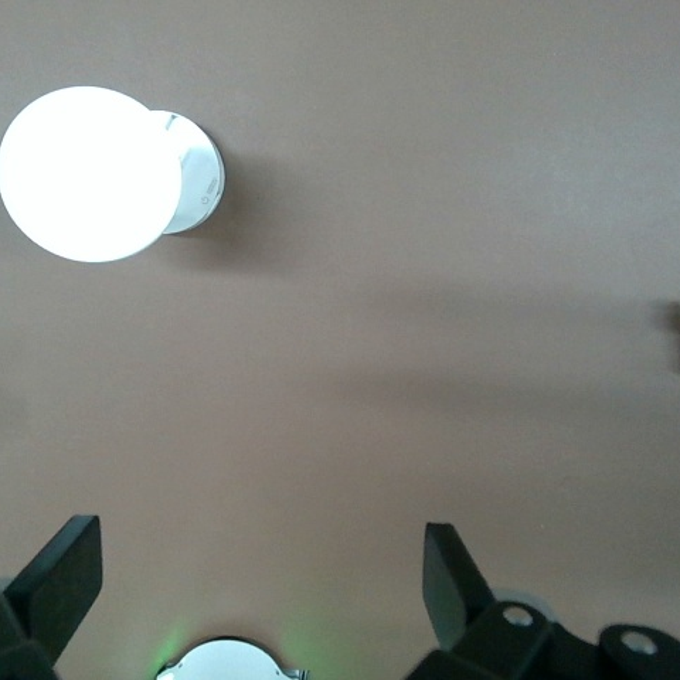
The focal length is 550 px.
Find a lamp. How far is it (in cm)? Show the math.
Position in the image: (102, 173)
Edge pixels: (77, 259), (136, 101)
Span in pixels = √((136 - 77)² + (259 - 101)²) = 169 px
True span ≈ 11.2 cm
Depth = focal length · true span / span in pixels = 550 · 11.2 / 169 = 36.4 cm
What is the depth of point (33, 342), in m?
0.615
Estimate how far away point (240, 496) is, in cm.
66.1
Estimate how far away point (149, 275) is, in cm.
59.9
